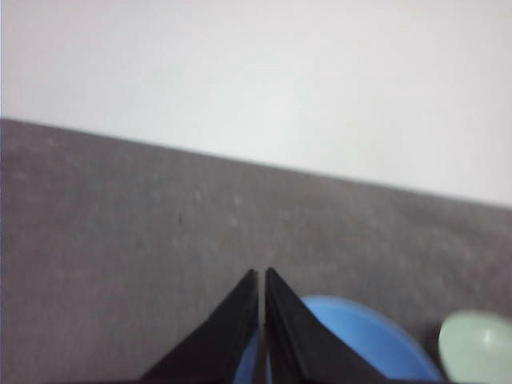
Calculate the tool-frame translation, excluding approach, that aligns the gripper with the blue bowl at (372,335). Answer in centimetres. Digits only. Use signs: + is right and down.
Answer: (+9.6, +16.1)
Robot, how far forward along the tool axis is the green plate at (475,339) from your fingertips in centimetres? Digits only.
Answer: 22.0
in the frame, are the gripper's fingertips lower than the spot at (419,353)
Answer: no
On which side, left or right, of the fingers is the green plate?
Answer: right
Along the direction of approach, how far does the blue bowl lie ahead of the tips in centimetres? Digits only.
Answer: 15.3
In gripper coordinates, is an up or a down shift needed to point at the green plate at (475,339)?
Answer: down
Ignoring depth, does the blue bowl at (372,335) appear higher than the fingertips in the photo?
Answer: no
